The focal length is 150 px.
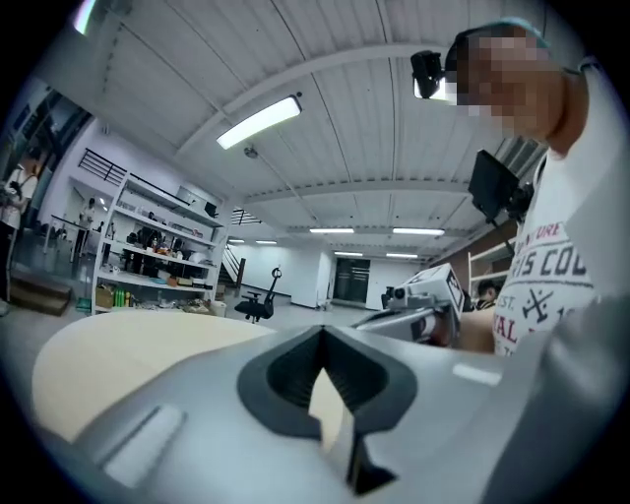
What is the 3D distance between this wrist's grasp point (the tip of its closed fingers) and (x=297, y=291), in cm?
557.4

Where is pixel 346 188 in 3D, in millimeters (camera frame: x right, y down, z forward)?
(485, -1157, 2512)

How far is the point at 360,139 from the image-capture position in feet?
5.326

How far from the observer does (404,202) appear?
9.097 ft

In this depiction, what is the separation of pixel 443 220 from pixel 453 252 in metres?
1.966

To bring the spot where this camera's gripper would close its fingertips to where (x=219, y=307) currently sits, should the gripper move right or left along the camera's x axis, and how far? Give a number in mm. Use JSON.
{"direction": "left", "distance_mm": 1732}

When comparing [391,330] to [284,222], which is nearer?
[391,330]

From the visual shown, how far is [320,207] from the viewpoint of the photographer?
141.73 inches

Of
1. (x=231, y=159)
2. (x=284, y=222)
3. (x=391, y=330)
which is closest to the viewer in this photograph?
(x=391, y=330)

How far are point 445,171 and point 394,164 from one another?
0.856 metres

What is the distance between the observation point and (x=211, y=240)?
277.8cm

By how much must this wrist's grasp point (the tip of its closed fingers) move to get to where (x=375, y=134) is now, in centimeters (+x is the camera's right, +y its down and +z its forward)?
(70.0, -154.2, 139.1)

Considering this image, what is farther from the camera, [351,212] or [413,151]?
[351,212]

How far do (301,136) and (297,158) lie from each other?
17.68 inches

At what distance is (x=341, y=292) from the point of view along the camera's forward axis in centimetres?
552.3

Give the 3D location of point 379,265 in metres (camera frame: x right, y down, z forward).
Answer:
(2.357, 0.479, 5.531)

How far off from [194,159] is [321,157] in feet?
8.055

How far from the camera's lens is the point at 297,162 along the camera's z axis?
2226 millimetres

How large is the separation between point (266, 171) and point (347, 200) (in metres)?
1.772

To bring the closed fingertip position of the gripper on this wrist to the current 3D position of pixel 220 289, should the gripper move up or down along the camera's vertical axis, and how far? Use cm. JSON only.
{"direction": "down", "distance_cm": 86.6}

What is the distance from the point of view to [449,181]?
187.3 centimetres

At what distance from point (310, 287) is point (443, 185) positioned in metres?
4.801

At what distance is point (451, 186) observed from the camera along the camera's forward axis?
184.8 centimetres

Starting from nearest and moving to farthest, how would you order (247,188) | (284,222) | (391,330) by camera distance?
(391,330), (247,188), (284,222)

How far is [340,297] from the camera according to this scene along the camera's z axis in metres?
5.505

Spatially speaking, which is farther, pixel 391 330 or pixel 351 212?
pixel 351 212

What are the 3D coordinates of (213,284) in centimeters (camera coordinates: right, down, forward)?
(-198.2, 60.1, 241.1)
